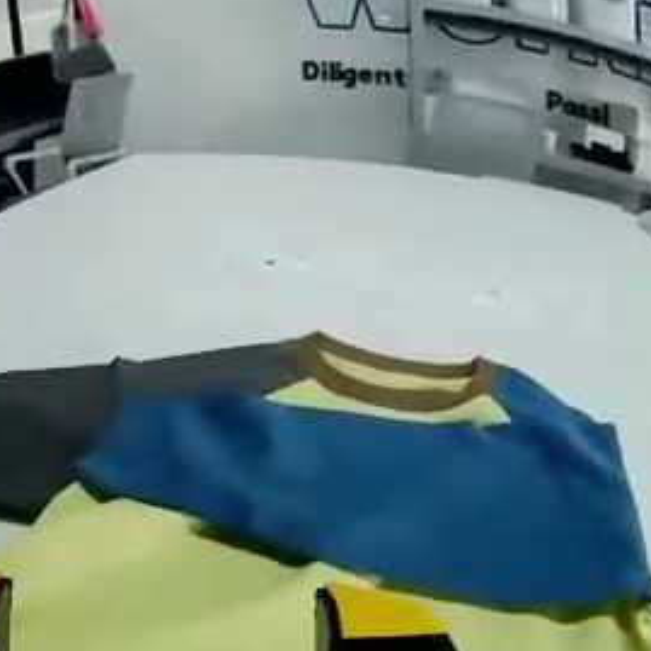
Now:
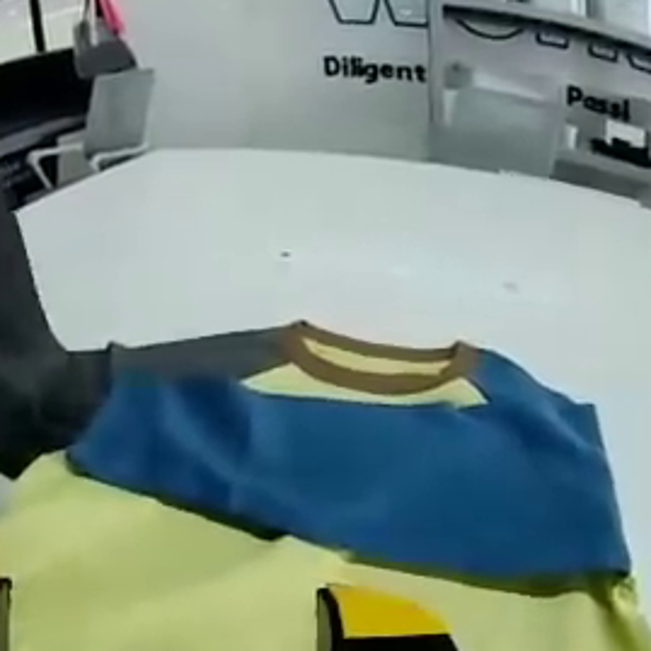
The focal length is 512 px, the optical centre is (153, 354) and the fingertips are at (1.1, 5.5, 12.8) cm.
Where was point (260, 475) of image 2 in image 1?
[283, 495]
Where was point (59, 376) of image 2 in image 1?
[63, 390]
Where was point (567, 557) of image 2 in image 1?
[593, 583]
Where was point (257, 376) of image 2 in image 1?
[277, 391]
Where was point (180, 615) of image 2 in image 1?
[199, 642]
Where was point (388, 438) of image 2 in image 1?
[413, 457]
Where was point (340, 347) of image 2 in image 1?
[359, 361]
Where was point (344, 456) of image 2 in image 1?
[370, 475]
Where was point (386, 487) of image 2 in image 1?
[412, 508]
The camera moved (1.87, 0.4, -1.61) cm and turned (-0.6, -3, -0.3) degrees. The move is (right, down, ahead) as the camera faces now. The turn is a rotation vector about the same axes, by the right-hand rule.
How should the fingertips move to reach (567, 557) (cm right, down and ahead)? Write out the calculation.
Match in image 1: (593, 583)
Lens distortion: too large to triangulate
Estimated depth ≈ 16.3 cm
Right of the camera ≈ 19.0 cm
Down from the camera ≈ 9.3 cm
Offset = (right, down, depth) - fingertips = (19.0, 9.3, 16.3) - (1.1, 5.5, 12.8) = (17.9, 3.8, 3.5) cm
Would the fingertips close on that exact spot? no
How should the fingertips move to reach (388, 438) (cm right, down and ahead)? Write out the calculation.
Match in image 1: (413, 457)
Lens distortion: too large to triangulate
Estimated depth ≈ 26.0 cm
Right of the camera ≈ 13.0 cm
Down from the camera ≈ 4.6 cm
Offset = (right, down, depth) - fingertips = (13.0, 4.6, 26.0) - (1.1, 5.5, 12.8) = (11.9, -0.9, 13.2) cm
Would the fingertips close on that exact spot? no
